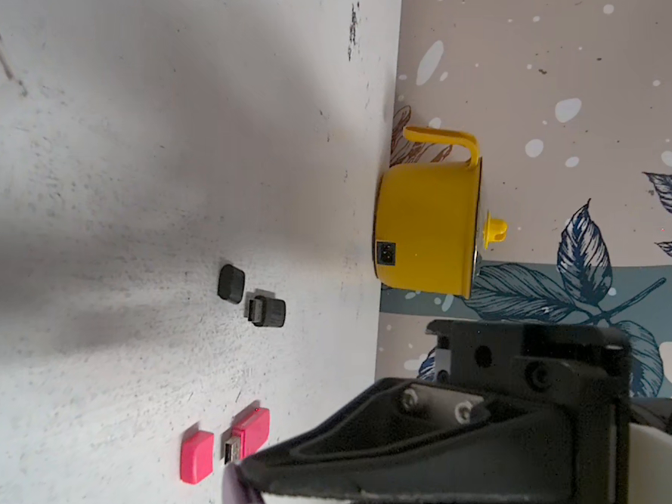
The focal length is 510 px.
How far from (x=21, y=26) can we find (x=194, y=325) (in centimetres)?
13.2

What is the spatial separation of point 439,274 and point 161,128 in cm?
51.5

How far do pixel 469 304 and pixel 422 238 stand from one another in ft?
0.610

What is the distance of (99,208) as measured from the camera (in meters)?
0.160

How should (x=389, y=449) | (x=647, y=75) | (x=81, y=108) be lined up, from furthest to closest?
(x=647, y=75)
(x=81, y=108)
(x=389, y=449)

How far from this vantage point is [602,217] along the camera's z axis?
2.457ft

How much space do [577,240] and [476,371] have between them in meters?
0.640

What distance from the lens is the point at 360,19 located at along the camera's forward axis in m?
0.532

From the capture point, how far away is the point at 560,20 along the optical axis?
0.795 metres

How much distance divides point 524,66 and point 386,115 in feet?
0.740

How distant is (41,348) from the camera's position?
0.450ft

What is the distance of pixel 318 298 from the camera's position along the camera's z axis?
1.414 ft

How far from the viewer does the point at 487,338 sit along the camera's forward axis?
17.5 centimetres

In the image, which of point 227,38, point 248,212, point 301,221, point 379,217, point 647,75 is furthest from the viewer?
point 647,75

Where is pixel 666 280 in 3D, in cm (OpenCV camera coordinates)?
(41.5, 3.8, 72.2)

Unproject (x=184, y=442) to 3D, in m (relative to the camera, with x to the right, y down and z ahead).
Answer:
(-0.070, 0.082, 0.221)

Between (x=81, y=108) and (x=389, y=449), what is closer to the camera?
(x=389, y=449)

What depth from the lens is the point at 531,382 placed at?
0.149 m

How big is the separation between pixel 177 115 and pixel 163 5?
3.7 centimetres

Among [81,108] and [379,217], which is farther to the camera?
[379,217]

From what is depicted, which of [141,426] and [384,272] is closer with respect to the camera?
[141,426]

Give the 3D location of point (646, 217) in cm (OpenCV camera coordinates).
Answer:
(39.6, -3.9, 73.5)

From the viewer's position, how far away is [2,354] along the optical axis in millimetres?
124
